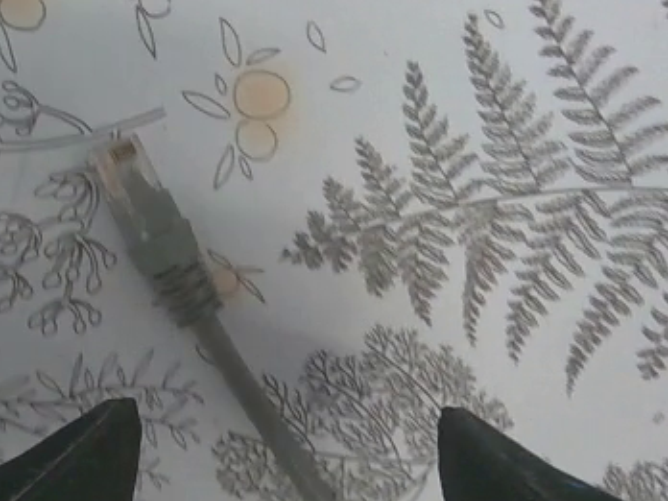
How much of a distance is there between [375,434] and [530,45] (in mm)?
101

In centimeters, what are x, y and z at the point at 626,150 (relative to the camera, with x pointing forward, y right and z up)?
(19.4, 7.2, 2.4)

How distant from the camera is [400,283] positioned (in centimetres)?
18.5

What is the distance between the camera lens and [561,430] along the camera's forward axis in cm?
19.7

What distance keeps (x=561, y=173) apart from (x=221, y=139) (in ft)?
0.274

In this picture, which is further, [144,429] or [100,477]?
[144,429]

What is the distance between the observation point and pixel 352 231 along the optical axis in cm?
18.2

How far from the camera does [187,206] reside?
0.174 meters

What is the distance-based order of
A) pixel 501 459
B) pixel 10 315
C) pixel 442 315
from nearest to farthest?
pixel 501 459 < pixel 10 315 < pixel 442 315

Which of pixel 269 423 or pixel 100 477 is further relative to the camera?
pixel 269 423

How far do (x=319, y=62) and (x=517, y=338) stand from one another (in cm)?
8.4

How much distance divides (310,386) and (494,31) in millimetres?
95

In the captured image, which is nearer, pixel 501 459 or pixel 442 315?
pixel 501 459

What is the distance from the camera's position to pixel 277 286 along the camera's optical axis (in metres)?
0.179

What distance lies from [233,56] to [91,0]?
0.033 m

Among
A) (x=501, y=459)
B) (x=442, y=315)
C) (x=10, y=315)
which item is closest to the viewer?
(x=501, y=459)

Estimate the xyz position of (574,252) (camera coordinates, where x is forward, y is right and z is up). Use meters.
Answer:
(0.194, 0.060, -0.001)

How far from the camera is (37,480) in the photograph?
0.095 m

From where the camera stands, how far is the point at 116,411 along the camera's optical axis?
0.134 metres

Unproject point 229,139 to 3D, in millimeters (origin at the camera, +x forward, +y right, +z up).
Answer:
(174, -24, 25)

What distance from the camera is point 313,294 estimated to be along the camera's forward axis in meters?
0.181

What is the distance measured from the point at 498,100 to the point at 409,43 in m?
0.025

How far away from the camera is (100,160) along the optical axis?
15.9cm
